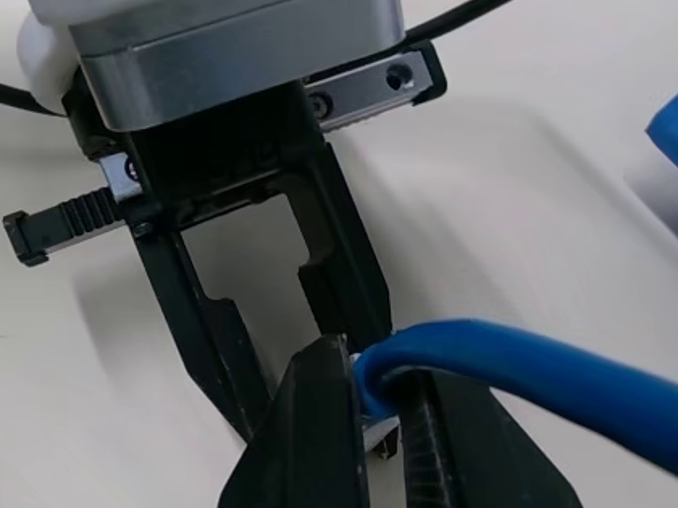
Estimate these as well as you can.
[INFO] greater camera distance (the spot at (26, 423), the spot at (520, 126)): The spot at (520, 126).
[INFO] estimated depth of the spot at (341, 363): 8.1 centimeters.
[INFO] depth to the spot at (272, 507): 6.2 centimeters.
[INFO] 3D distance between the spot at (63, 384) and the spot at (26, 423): 1.3 centimeters.
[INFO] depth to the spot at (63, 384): 15.7 centimeters.
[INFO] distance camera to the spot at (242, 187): 13.3 centimeters.
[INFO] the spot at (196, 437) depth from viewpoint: 14.7 centimeters.
